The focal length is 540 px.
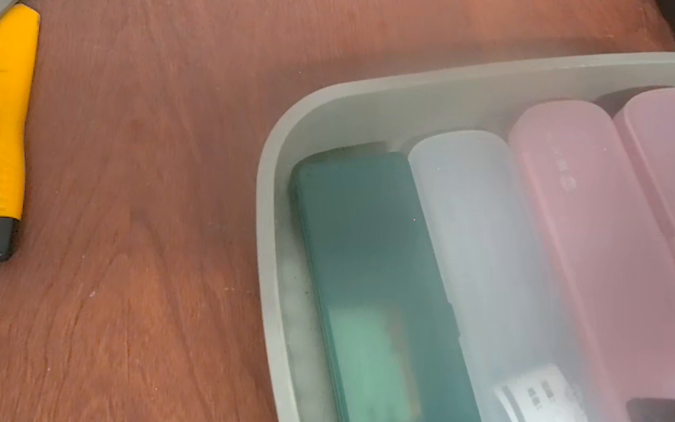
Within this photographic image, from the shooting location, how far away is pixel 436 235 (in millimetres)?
324

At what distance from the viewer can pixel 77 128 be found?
13.51 inches

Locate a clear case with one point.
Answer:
(504, 290)

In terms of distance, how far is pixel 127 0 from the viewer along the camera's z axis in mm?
380

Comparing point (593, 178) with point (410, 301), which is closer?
point (410, 301)

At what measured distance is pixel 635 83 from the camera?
1.146ft

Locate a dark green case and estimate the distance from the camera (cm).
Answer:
(387, 363), 28.9 cm

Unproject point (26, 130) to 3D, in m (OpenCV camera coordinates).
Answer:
(-0.181, -0.047, 0.339)

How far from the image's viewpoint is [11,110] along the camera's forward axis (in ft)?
1.074

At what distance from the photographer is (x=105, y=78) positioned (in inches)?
14.04

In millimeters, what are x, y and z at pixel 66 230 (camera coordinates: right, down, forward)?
(-148, 8, 322)

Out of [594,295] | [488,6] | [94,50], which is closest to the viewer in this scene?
[594,295]

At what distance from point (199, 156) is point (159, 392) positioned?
12.7 cm

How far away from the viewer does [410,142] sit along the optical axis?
350 mm

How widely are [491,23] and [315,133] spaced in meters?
0.199

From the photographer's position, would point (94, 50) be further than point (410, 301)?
Yes

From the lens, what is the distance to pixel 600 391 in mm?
302

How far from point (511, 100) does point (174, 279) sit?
23.1 cm

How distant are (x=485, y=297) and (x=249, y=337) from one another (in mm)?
136
